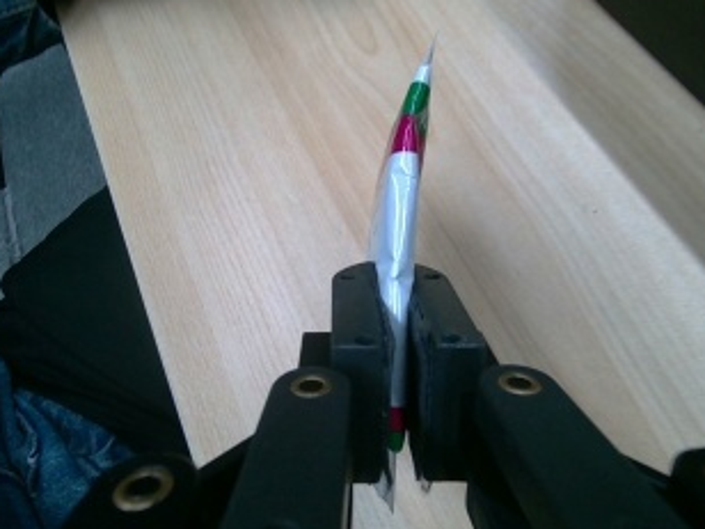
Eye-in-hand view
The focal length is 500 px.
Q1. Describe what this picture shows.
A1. A black gripper holds a thin, shiny white packet with green and dark pink bands above a light wood-grain table, with some dark and blue denim fabric at the left.

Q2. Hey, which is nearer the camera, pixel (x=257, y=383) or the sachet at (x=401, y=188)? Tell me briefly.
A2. The nearer one is the sachet at (x=401, y=188).

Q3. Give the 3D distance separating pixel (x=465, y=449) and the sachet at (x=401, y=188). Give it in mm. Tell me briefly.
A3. 48 mm or so.

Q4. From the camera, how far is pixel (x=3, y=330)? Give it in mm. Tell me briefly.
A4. 307 mm from the camera.

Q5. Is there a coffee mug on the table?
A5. No, there isn't one.

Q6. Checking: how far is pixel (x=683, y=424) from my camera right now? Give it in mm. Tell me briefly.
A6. About 134 mm.

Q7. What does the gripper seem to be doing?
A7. Picking up or holding a small packet.

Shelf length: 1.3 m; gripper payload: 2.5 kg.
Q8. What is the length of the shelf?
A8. The shelf is 1.3 m long.

